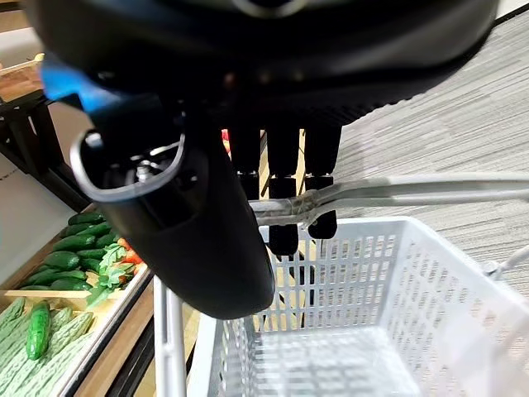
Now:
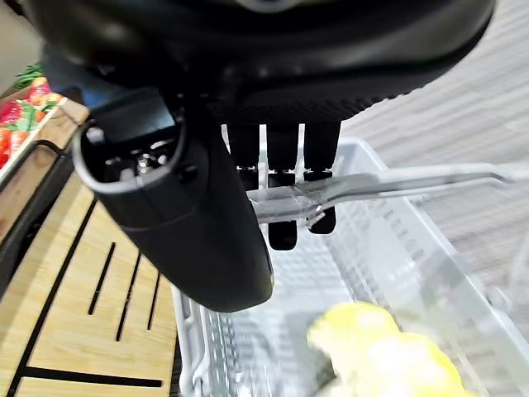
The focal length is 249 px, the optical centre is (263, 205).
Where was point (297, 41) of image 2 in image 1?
on the gripper
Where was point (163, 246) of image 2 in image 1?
on the gripper
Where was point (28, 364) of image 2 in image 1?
out of view
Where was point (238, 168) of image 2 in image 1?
moved
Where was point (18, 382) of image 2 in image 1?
out of view
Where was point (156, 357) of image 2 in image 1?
out of view
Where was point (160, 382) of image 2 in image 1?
out of view
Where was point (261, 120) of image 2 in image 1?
on the gripper
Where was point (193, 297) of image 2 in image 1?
on the gripper
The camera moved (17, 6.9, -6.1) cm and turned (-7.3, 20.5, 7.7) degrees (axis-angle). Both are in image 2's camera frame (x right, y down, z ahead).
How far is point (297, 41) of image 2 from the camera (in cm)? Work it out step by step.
Match in image 1: it moves with the camera, so can't triangulate
Depth by eye ≈ 4.9 cm
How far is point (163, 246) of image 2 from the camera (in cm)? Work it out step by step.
Match in image 1: it moves with the camera, so can't triangulate
Depth by eye ≈ 6.5 cm
